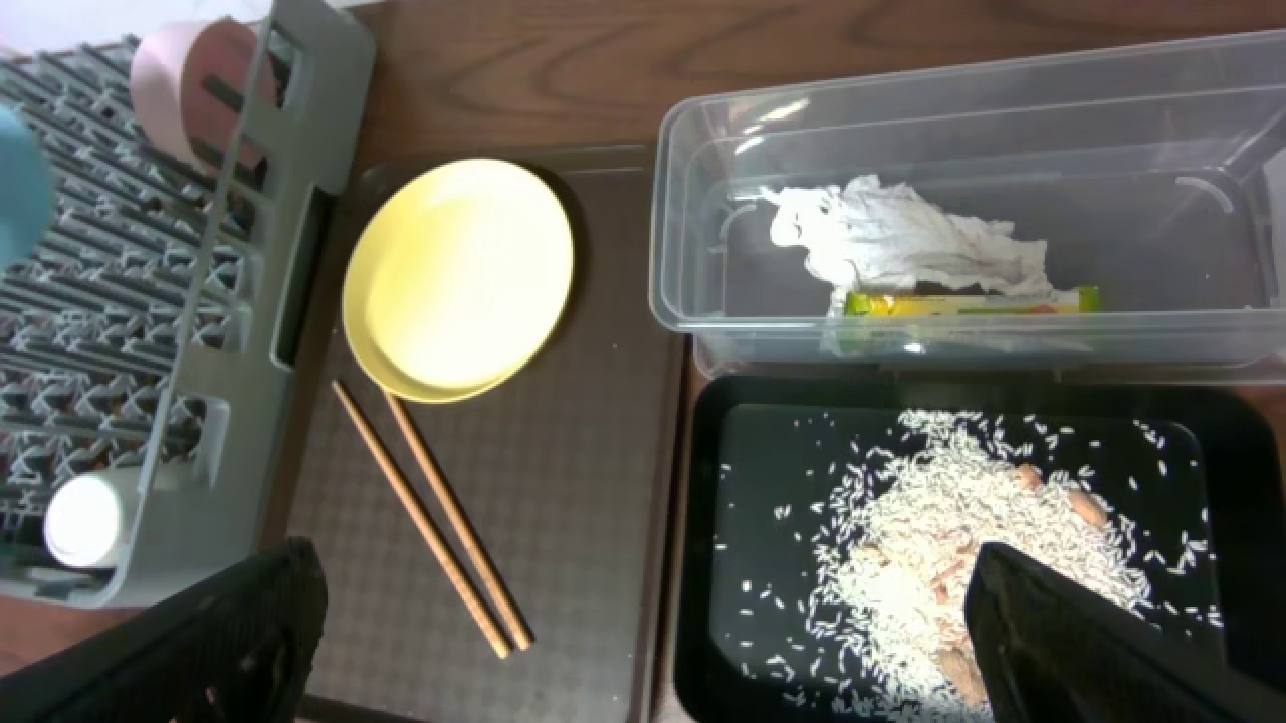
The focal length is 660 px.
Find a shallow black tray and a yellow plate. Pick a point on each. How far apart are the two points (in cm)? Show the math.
Shallow black tray: at (752, 458), depth ≈ 39.1 cm
Yellow plate: at (457, 282), depth ≈ 48.4 cm
Difference across the image ≈ 23.4 cm
Depth difference = 48.4 − 39.1 = 9.3 cm
Total distance = √(difference across the image² + depth difference²) = √(23.4² + 9.3²) = 25.2 cm
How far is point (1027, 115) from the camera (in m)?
0.348
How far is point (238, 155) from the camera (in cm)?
45.3
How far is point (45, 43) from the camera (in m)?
0.624
